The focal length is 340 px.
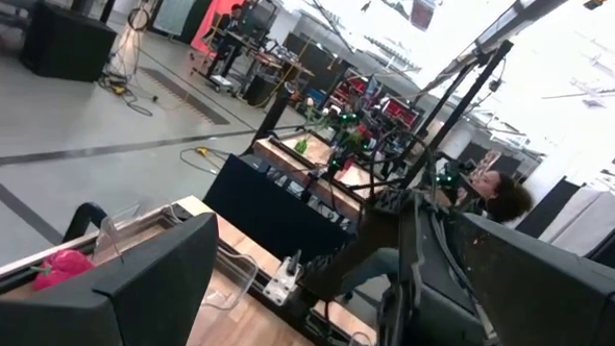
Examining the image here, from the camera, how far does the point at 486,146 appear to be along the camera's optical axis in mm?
4662

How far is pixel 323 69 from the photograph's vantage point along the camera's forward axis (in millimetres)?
5016

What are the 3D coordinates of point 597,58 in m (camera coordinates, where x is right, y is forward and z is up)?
(3.338, 3.816, 1.313)

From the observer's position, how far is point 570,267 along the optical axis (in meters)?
0.069

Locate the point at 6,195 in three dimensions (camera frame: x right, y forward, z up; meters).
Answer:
(-1.541, 1.721, -0.115)

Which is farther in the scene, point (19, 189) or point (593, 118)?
point (593, 118)

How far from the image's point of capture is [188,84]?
5.254 metres

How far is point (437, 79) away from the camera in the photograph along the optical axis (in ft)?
14.145

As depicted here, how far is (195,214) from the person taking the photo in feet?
2.797

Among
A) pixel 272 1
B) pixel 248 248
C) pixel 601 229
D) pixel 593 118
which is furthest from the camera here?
pixel 272 1

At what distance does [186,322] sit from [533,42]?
5.102 meters

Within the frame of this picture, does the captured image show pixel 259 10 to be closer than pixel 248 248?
No

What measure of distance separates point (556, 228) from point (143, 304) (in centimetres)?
404.1

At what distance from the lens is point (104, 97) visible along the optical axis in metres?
3.305

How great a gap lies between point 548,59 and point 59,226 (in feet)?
17.087

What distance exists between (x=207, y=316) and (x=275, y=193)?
117.1cm

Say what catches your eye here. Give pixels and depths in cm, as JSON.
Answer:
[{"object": "person", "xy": [495, 194], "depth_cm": 204.5}]

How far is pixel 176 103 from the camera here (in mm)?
4301
